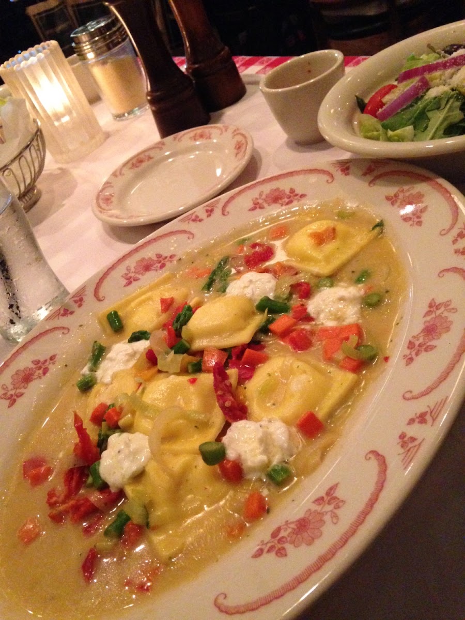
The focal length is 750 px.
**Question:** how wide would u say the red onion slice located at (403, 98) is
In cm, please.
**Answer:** 0.9

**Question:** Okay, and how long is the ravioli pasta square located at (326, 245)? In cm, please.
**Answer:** 6.9

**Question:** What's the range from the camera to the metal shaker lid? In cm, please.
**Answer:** 83.8

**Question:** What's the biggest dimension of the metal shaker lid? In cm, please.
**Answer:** 6.1

